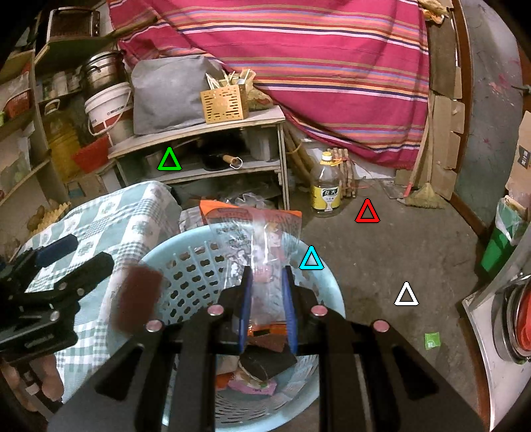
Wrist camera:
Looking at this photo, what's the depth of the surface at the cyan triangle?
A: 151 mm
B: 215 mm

B

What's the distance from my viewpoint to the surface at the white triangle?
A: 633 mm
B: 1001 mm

A

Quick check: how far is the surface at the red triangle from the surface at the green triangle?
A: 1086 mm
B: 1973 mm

A

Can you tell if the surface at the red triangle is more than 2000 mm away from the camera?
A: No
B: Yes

A

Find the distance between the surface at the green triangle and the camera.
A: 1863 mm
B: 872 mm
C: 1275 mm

B

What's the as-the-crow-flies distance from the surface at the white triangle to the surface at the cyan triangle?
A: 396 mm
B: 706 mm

B

